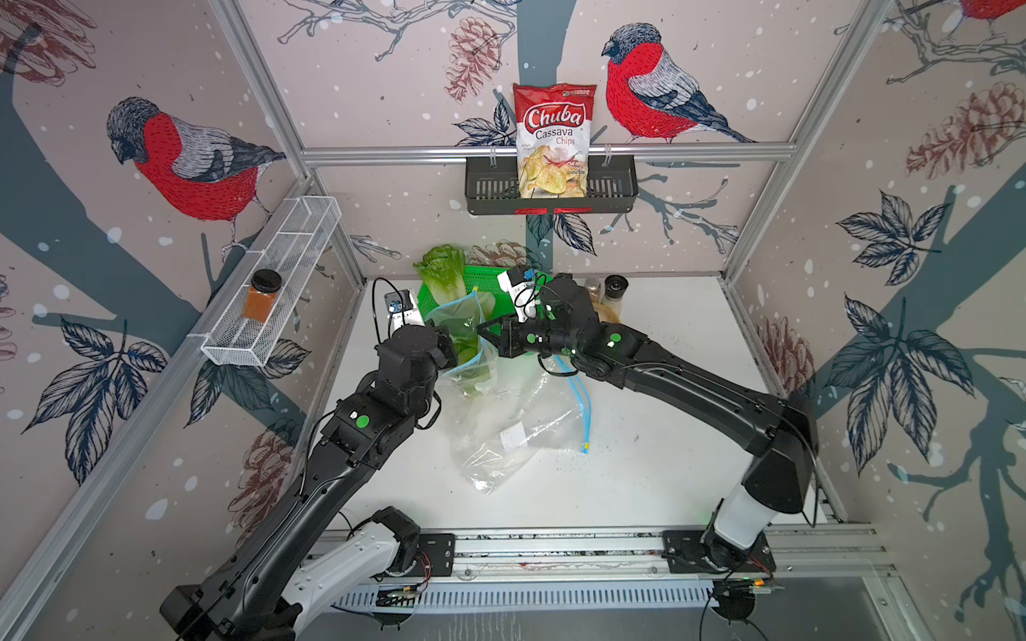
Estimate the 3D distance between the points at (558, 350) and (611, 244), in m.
0.713
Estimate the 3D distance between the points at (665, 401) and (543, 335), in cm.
20.0
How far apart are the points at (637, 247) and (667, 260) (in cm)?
11.1
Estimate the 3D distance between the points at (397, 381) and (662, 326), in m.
0.844
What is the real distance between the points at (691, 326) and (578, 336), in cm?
68.9
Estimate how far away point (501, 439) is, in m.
0.827
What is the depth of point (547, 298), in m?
0.548
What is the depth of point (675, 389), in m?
0.493
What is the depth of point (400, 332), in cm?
49.7
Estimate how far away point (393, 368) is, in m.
0.466
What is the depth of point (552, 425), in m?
0.836
